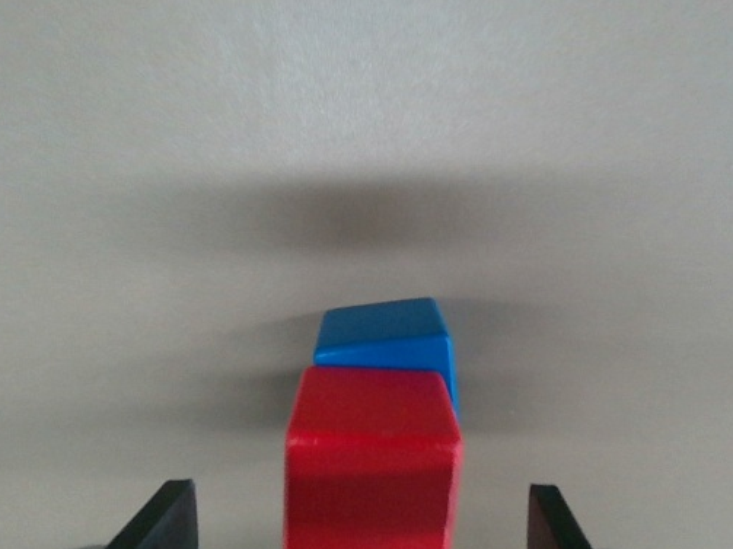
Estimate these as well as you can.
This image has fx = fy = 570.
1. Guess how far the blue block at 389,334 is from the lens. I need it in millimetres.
211 mm.
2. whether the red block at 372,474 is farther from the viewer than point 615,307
Nope.
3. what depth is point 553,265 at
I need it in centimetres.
24.1 cm.
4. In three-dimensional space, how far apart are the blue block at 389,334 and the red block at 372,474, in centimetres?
6.6 cm.
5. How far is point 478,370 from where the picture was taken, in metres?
0.252 m.
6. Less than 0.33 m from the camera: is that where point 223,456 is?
Yep.
